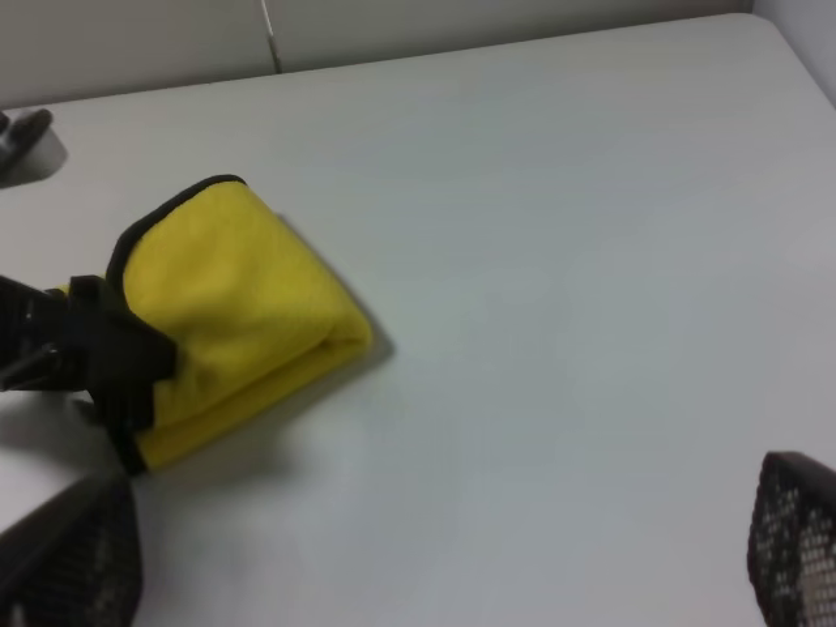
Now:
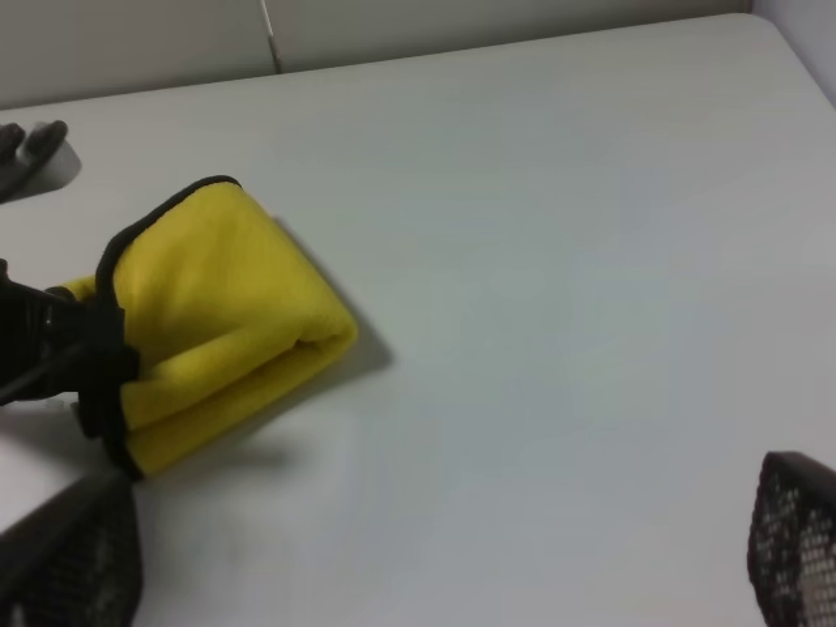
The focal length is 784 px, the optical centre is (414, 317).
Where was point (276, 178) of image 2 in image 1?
[278, 177]
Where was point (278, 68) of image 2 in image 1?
[278, 68]
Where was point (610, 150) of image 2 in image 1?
[613, 149]
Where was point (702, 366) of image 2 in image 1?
[709, 363]
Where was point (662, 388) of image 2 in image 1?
[671, 385]
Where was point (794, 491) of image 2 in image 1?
on the gripper
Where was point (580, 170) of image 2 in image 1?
[583, 168]
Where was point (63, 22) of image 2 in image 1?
[62, 21]
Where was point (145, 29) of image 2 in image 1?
[145, 28]
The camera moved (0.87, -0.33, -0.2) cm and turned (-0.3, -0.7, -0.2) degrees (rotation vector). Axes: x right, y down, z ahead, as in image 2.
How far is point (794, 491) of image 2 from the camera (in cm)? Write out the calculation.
Same point in image 1: it moves with the camera, so can't triangulate
Depth ≈ 10.7 cm
